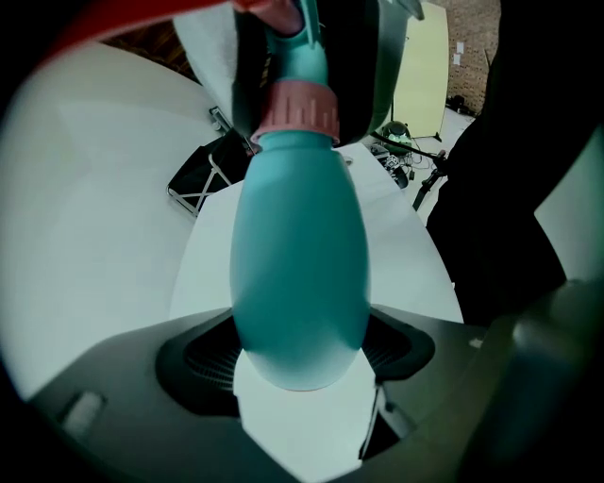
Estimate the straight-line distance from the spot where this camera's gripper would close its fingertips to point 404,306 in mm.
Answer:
151

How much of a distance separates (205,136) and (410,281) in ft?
6.957

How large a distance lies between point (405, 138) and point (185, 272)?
6.335 ft

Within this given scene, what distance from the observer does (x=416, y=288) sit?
0.167m

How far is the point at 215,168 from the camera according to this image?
758 mm

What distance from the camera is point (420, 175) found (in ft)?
3.778

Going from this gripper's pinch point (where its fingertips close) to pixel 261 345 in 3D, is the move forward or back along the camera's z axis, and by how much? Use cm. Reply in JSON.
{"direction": "back", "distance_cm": 5.5}

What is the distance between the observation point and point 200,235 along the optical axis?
1.282 feet

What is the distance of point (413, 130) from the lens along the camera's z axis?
52.07 inches

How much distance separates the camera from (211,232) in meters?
0.375

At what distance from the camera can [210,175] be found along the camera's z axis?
2.660ft

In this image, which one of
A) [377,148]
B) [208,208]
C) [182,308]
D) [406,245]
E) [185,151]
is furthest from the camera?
[377,148]

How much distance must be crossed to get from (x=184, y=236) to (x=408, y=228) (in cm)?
134.3

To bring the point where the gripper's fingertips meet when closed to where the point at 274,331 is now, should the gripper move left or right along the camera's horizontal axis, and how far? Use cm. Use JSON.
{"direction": "left", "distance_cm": 1.9}

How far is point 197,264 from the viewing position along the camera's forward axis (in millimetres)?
332

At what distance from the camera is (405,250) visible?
0.197 metres

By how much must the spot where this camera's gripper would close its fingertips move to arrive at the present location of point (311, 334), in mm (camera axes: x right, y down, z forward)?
(-4, -13, -57)

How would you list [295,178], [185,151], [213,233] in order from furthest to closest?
[185,151] > [213,233] > [295,178]

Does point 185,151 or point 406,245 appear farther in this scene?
point 185,151

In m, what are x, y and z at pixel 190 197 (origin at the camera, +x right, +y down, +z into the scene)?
(-0.860, -0.316, 0.919)

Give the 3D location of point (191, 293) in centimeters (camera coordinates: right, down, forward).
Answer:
(-27.5, 13.9, 29.1)

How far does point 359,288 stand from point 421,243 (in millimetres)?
220

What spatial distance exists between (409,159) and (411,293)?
5.640 feet

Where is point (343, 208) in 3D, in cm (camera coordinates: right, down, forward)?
(1.6, -1.2, 5.4)

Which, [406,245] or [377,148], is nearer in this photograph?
[406,245]

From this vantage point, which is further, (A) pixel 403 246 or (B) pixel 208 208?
(B) pixel 208 208

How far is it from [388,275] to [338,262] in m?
0.184
